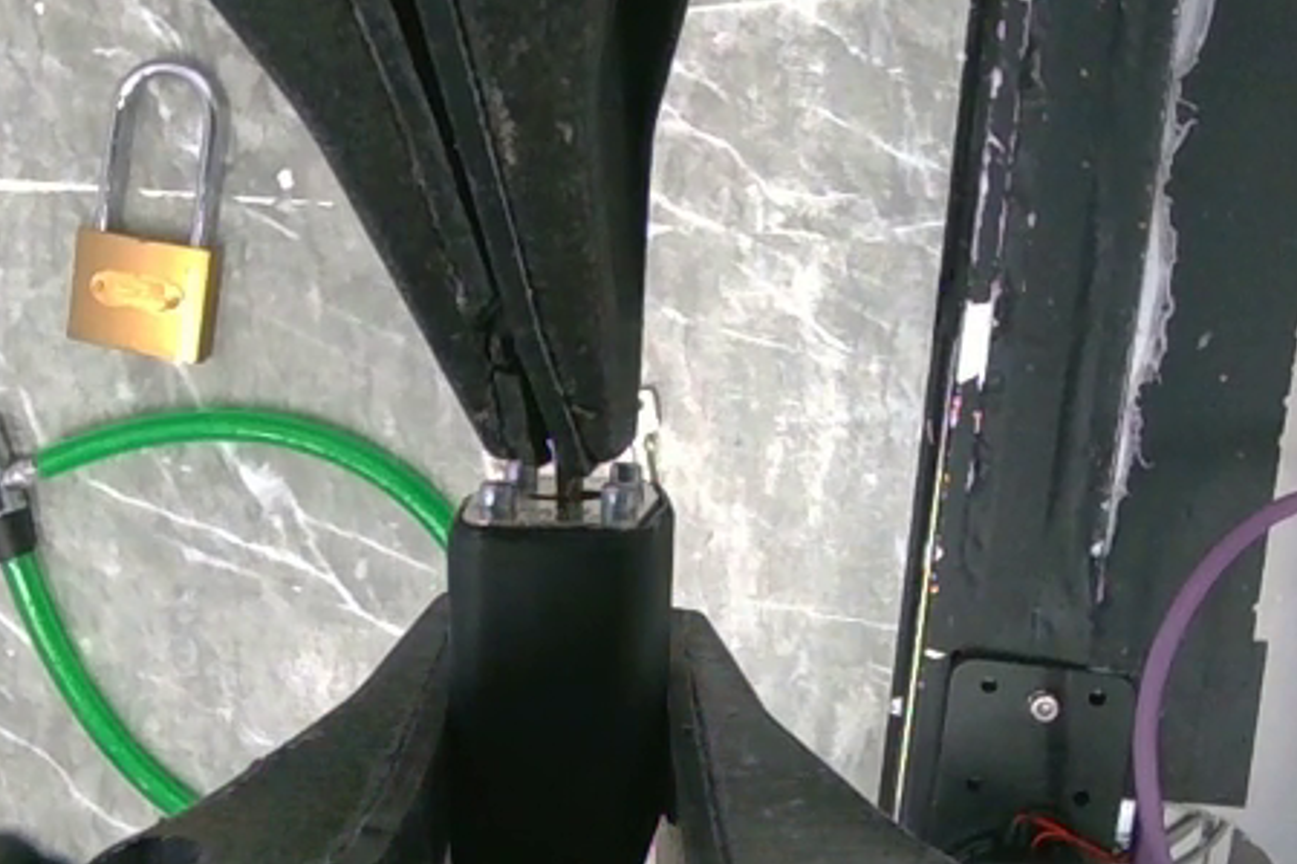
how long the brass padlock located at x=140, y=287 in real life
4.5 in
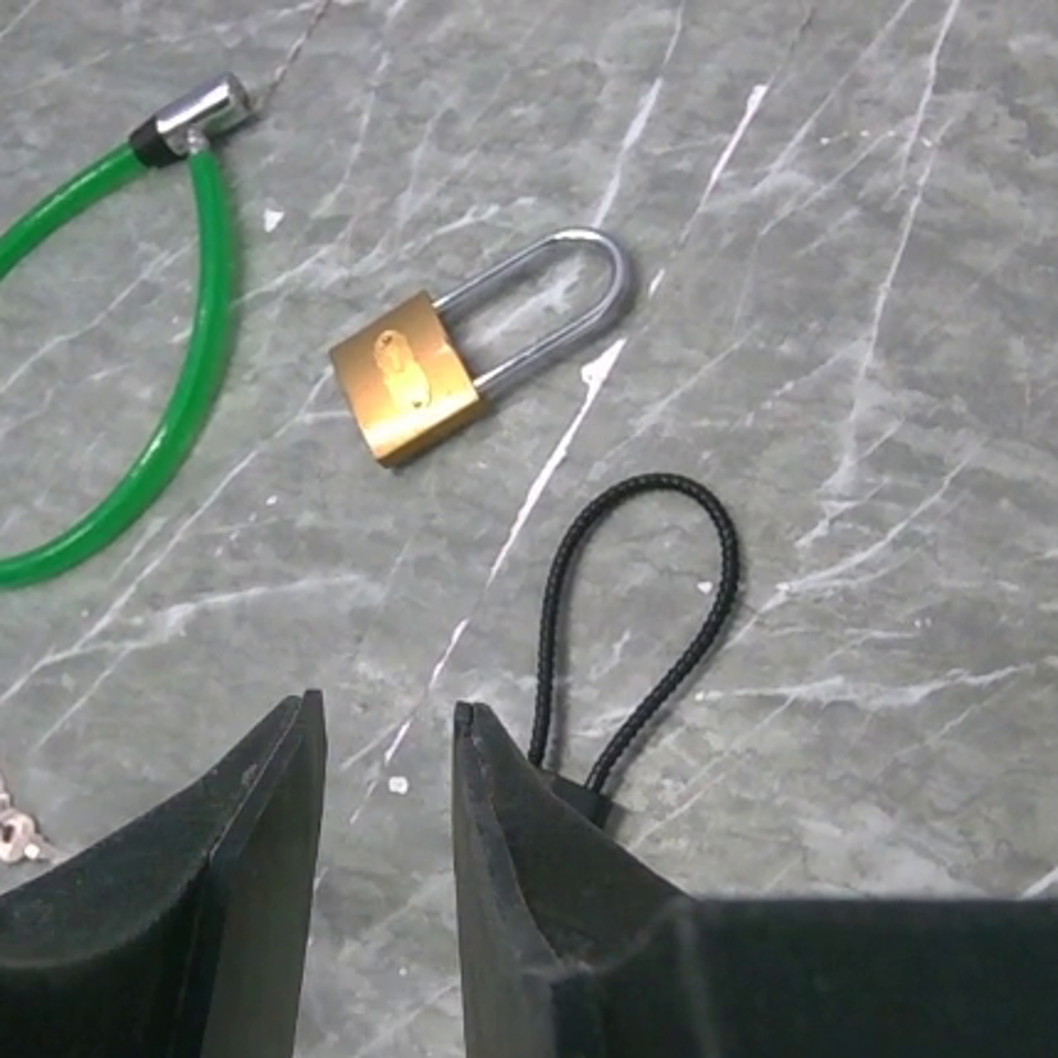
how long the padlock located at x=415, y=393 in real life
4.5 in
